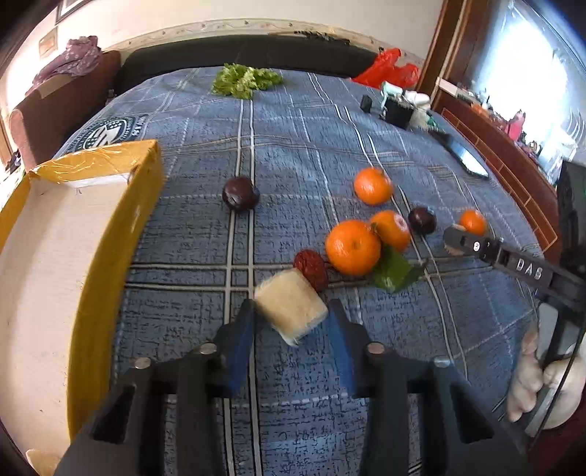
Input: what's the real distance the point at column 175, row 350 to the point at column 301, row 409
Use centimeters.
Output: They're about 7.7 centimeters apart.
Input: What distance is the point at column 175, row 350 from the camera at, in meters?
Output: I'd estimate 0.105 meters.
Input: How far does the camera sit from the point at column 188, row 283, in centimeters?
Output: That's 13.0 centimeters.
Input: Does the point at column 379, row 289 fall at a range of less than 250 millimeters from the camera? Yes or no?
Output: Yes.
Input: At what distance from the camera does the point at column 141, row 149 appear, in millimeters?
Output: The camera is 154 millimeters from the point at column 141, row 149.
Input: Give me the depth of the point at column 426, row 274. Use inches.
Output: The point at column 426, row 274 sits about 6.3 inches away.
